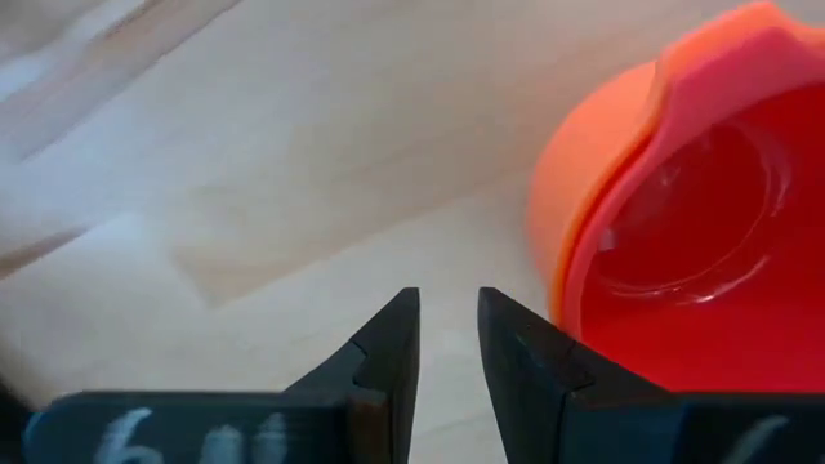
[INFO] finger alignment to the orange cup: 6.8 centimetres right, then 1.9 centimetres up
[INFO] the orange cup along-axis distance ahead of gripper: 2.3 centimetres
